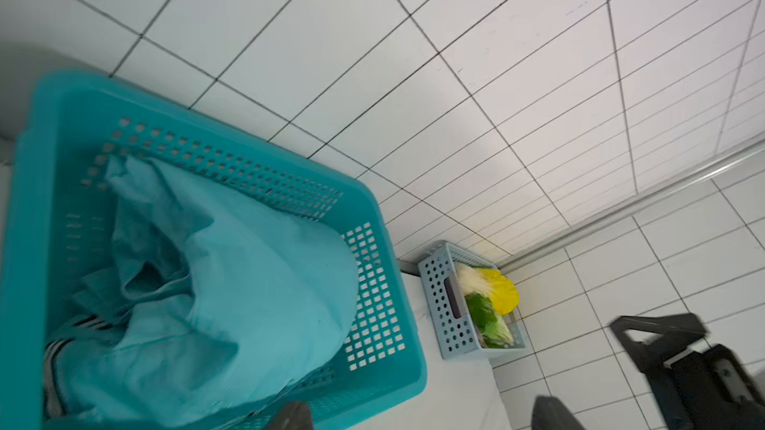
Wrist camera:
In the pointing direction, the distance still to close between the jaws and the cloth @ 232,292 is 14.2cm.
The lateral correction needed for the cloth @ 232,292 is to the left.
